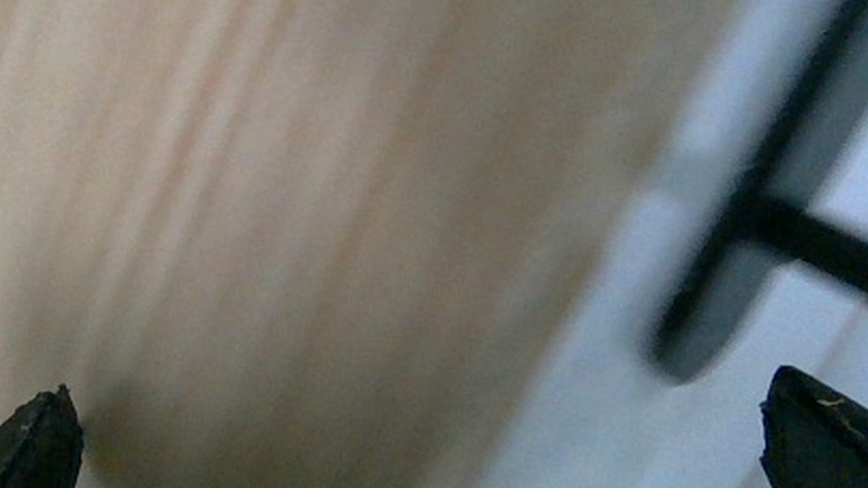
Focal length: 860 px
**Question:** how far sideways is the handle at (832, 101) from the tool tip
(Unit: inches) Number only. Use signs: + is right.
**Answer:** 1.7

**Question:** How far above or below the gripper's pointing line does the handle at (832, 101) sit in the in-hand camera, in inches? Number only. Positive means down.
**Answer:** -1.4

